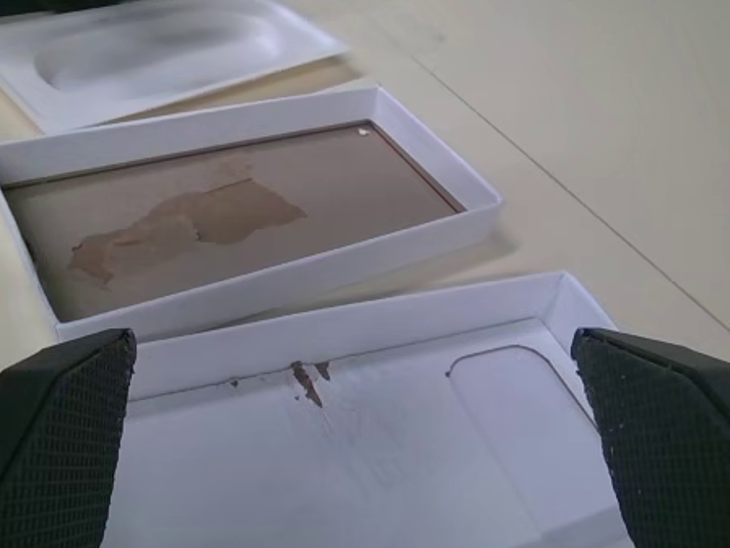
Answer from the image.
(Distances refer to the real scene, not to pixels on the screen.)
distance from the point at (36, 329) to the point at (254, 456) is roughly 82 millimeters
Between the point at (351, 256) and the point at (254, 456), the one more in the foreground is the point at (254, 456).
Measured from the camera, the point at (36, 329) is 194 millimeters away.
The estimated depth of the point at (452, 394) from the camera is 209 millimeters.
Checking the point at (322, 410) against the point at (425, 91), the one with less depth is the point at (322, 410).
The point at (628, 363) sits 90 millimeters from the camera.
